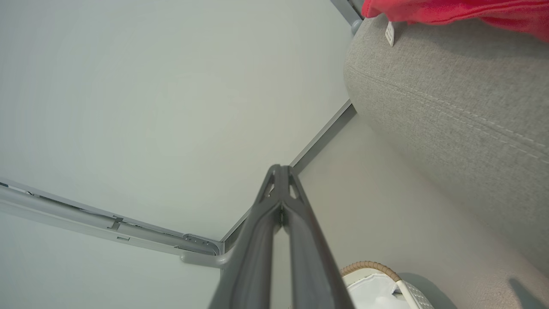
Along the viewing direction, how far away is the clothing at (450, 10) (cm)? 13.8
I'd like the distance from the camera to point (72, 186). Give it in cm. 64.3
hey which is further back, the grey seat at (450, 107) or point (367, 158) point (367, 158)
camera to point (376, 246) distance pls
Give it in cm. 49.0
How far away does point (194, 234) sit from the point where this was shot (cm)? 88.0
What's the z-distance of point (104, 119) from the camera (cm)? 56.1
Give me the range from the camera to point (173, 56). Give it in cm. 51.9
